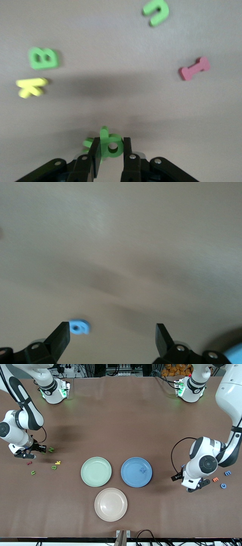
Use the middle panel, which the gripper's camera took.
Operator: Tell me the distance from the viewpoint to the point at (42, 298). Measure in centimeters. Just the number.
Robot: 24.7
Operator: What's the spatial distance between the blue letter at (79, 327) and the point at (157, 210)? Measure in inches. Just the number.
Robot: 8.7
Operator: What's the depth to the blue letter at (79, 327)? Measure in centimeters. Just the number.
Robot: 24.8
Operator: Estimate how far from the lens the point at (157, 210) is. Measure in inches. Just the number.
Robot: 7.9
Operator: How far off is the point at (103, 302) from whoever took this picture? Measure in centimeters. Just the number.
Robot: 23.9
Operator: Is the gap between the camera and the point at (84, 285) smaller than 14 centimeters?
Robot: no
